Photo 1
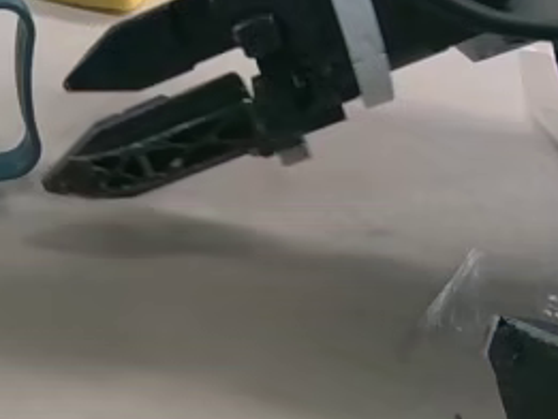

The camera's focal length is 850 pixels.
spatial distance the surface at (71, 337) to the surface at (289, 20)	4.6 inches
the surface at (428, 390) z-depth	10.3 inches
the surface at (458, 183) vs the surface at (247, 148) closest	the surface at (247, 148)
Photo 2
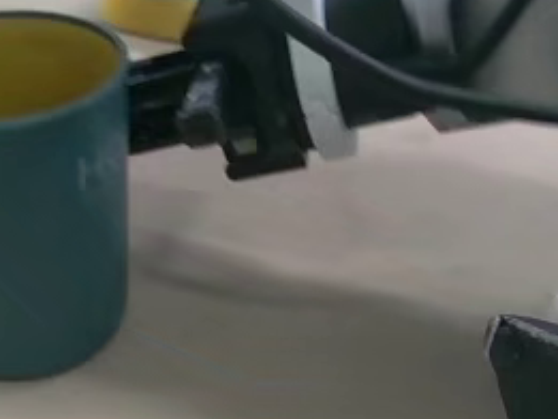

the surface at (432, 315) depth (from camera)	11.6 inches
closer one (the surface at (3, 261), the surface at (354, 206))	the surface at (3, 261)
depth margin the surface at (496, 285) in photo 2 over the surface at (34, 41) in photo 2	2.3 inches
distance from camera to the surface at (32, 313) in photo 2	9.5 inches
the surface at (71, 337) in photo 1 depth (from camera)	10.1 inches
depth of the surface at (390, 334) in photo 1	10.9 inches
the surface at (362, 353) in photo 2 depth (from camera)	10.9 inches
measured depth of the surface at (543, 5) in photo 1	10.4 inches
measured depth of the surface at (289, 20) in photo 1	10.1 inches
